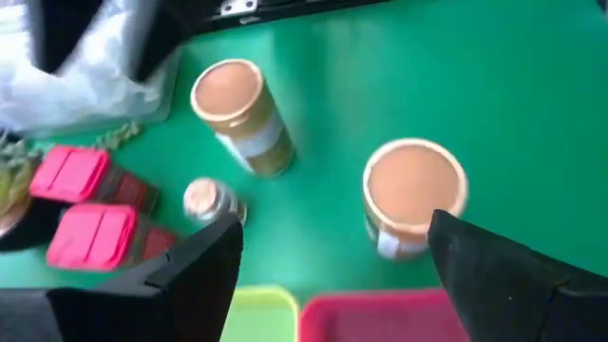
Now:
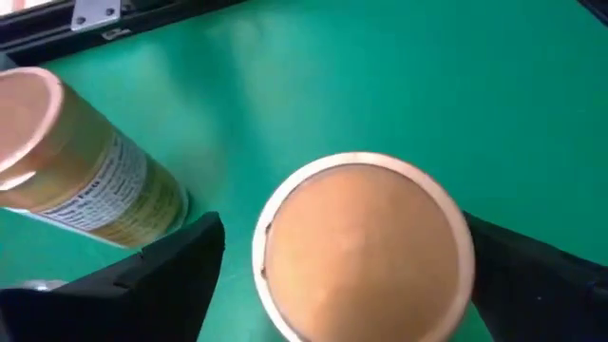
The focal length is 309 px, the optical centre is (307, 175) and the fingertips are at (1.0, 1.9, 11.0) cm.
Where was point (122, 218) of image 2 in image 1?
[264, 154]
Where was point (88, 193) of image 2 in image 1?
[259, 135]
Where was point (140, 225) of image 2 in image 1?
[270, 160]
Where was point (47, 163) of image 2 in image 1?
[251, 115]
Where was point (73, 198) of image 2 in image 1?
[253, 136]
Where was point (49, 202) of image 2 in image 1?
[243, 136]
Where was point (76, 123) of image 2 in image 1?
[266, 96]
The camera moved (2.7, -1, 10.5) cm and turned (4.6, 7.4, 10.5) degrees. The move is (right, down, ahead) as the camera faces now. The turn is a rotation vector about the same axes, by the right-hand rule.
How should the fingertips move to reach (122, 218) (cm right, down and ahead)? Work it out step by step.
In image 1: (264, 154)
Lens distortion: small
Corrected for the turn = (264, 154) rotated by (-4.6, -7.4, -10.5) degrees = (222, 191)
Parallax in x = 222 − 122 = 100 px
Pixels from centre = 222 − 307 = -85 px
Depth = (focal length × move right − pixels from centre × move ahead) ÷ parallax = (309 × 2.7 − (-85) × 10.5) ÷ 100 = (834.3 − (-892.5)) ÷ 100 = 1726.8 ÷ 100 = 17.3 cm
Right of the camera ≈ -10.5 cm
Down from the camera ≈ 2.5 cm
Offset = (right, down, depth) − fingertips = (-10.5, 2.5, 17.3) − (1.0, 1.9, 11.0) = (-11.5, 0.6, 6.3) cm
Between the fingers? no
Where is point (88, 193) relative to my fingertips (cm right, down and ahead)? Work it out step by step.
In image 1: (259, 135)
Lens distortion: small
Corrected for the turn = (259, 135) rotated by (-4.6, -7.4, -10.5) degrees = (213, 172)
Parallax in x = 213 − 88 = 125 px
Pixels from centre = 213 − 307 = -94 px
Depth = (focal length × move right − pixels from centre × move ahead) ÷ parallax = (309 × 2.7 − (-94) × 10.5) ÷ 125 = (834.3 − (-987)) ÷ 125 = 1821.3 ÷ 125 = 14.6 cm
Right of the camera ≈ -10.5 cm
Down from the camera ≈ 0.9 cm
Offset = (right, down, depth) − fingertips = (-10.5, 0.9, 14.6) − (1.0, 1.9, 11.0) = (-11.5, -1.0, 3.6) cm
Between the fingers? no
